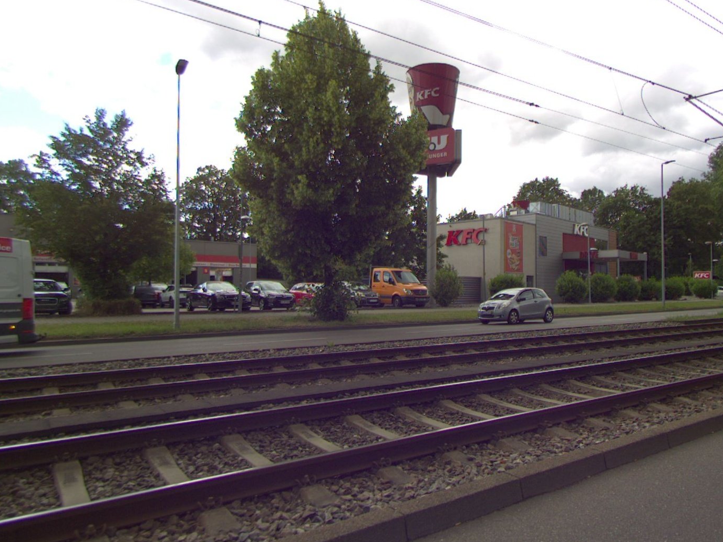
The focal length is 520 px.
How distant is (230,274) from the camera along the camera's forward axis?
65537mm

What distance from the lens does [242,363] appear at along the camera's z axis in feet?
28.1

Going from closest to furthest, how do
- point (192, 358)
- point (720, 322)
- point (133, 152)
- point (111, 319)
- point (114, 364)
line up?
point (114, 364) < point (192, 358) < point (111, 319) < point (720, 322) < point (133, 152)

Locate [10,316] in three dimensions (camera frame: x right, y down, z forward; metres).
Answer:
(-7.38, 0.92, 11.06)

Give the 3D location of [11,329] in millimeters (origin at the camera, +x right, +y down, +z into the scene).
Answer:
(-7361, 1170, 11041)

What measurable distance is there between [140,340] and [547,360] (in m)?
10.2

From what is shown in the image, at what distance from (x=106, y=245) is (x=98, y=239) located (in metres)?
0.35

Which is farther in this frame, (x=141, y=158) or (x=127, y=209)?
(x=141, y=158)

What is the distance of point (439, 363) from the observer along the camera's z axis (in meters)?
8.76

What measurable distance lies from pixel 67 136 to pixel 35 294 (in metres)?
12.1

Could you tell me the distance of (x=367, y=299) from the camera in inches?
1098

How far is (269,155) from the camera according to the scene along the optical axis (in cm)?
1817

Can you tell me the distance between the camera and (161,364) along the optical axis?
7868 mm

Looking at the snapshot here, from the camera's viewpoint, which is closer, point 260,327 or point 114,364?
point 114,364

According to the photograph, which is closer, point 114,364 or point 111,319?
point 114,364

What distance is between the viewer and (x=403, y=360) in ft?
28.4

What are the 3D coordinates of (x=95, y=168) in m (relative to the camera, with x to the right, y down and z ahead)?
(-10.27, -3.83, 20.30)

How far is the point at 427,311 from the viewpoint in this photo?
24.0 meters

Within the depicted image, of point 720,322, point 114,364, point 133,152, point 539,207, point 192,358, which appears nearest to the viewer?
point 114,364

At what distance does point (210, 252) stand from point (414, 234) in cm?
3619

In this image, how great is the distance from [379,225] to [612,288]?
105 feet

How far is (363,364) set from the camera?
27.0 feet

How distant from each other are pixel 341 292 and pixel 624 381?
46.2ft
